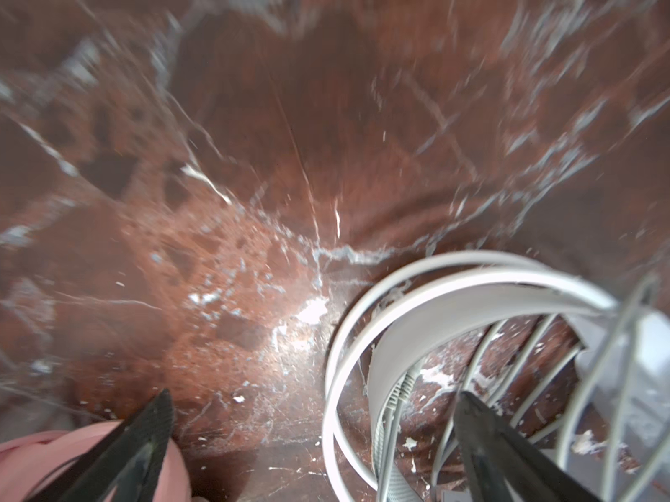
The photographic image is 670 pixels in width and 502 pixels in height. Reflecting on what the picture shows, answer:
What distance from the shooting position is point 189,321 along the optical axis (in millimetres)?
164

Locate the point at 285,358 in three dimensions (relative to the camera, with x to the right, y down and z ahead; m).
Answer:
(-0.033, 0.065, 0.179)

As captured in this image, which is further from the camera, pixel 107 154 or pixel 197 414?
pixel 197 414

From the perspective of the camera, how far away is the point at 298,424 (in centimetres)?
19.6

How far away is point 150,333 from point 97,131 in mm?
109

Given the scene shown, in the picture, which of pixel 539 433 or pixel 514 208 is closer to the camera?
pixel 514 208

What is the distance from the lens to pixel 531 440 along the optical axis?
22.4 cm

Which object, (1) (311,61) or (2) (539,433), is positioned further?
(2) (539,433)

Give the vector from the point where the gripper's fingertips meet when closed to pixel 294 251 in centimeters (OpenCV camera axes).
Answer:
(-1.4, -5.0, 6.6)

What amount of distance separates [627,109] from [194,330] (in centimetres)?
26.4

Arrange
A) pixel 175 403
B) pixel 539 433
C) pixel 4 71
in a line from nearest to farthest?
pixel 4 71
pixel 175 403
pixel 539 433

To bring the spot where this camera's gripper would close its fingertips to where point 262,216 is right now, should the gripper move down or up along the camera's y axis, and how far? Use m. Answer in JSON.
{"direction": "up", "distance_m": 0.068}

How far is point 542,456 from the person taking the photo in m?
0.069

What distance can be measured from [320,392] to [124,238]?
0.150 meters

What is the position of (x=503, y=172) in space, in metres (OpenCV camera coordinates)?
(0.090, -0.040, 0.163)

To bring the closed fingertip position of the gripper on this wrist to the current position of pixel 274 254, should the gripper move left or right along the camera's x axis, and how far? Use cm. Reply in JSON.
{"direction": "left", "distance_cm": 2.5}

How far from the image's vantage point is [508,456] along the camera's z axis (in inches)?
2.74

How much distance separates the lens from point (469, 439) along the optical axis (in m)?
0.085

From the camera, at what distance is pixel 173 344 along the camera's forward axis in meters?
0.167

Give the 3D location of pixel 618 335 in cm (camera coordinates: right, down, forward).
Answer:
(12.3, 3.5, 13.7)

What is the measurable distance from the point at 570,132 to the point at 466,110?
0.192ft

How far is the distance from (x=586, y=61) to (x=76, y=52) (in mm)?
245

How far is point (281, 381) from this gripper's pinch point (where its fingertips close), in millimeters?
99

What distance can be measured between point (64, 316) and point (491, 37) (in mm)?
270

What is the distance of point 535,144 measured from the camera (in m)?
0.161

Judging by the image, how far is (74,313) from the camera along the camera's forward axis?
0.153 metres

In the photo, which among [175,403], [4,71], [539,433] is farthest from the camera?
[539,433]
